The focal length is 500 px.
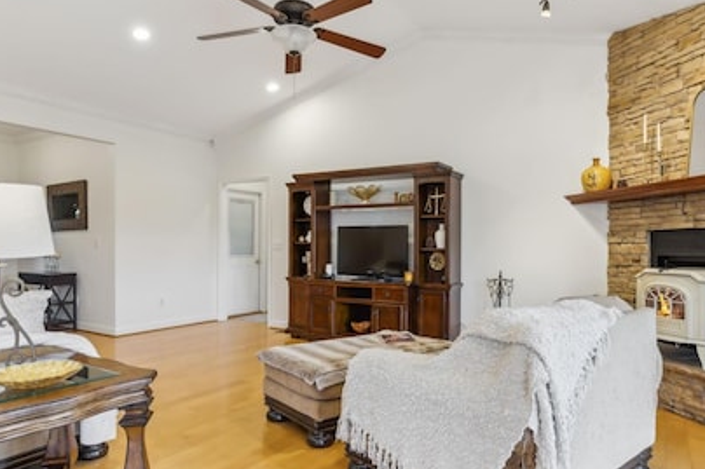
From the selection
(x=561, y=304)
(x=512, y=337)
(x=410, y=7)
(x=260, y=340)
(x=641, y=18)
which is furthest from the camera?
(x=260, y=340)

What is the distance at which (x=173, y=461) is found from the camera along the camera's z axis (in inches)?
102

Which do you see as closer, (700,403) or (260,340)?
(700,403)

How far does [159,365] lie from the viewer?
15.2ft

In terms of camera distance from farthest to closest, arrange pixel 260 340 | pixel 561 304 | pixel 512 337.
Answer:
pixel 260 340
pixel 561 304
pixel 512 337

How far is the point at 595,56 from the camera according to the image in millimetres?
4500

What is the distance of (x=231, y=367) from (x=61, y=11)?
3220 millimetres

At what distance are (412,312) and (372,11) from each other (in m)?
2.99

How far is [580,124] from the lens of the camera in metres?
4.58

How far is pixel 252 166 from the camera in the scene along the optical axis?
693cm

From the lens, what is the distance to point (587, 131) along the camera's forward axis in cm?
454

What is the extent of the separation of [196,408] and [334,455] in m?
1.22

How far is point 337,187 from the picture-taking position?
6094 millimetres

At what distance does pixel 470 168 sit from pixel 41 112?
4521 millimetres

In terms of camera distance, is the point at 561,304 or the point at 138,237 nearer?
the point at 561,304

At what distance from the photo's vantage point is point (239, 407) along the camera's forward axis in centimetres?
344

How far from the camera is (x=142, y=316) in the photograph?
252 inches

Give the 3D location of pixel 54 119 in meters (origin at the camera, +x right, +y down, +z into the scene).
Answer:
(-3.16, -1.22, 5.53)

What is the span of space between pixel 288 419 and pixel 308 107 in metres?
4.35

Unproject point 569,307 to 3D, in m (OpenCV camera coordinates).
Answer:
(0.83, 0.28, 1.89)

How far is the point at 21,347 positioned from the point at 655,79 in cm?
460

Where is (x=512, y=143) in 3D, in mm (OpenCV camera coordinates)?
(1603, -901, 5012)

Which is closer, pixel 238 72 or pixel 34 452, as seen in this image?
pixel 34 452
